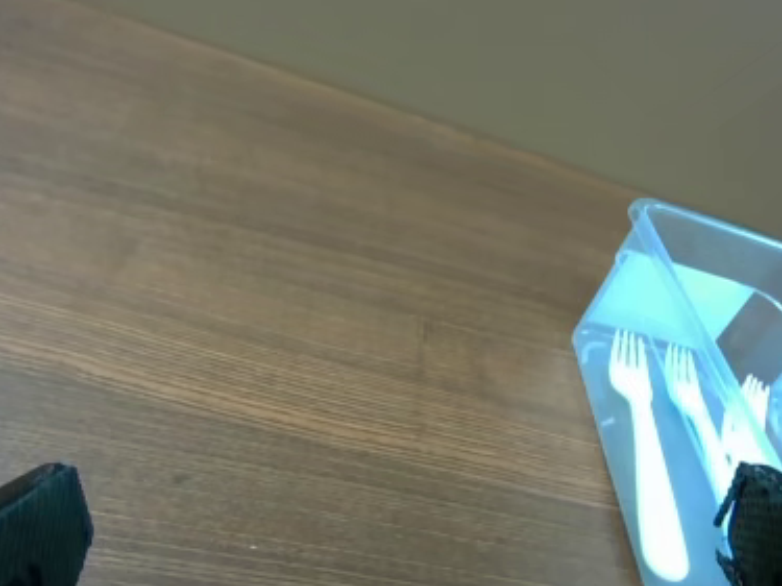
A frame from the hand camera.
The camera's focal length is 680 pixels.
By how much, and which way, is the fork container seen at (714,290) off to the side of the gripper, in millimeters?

185mm right

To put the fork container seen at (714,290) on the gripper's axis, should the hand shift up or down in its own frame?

down

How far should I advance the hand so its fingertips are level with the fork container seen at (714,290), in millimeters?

292mm

